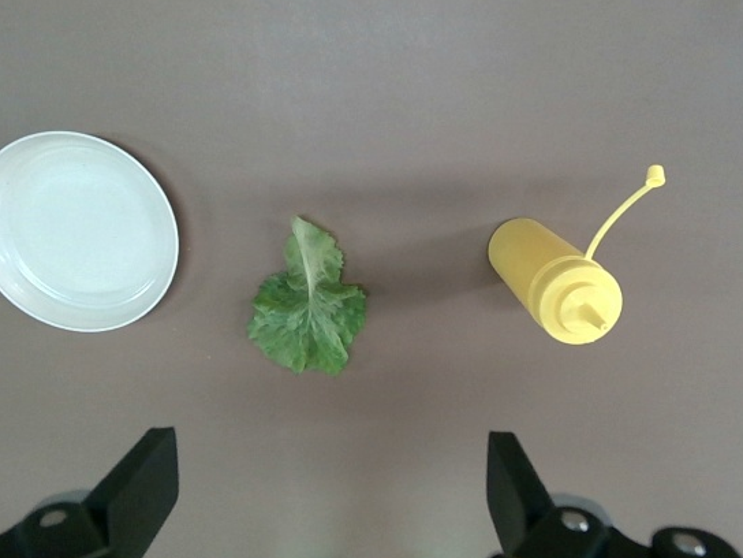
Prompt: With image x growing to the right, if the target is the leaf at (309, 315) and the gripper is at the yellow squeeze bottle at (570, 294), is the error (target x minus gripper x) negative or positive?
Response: Negative

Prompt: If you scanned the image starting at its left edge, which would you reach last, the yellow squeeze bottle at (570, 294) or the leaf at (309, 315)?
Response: The yellow squeeze bottle

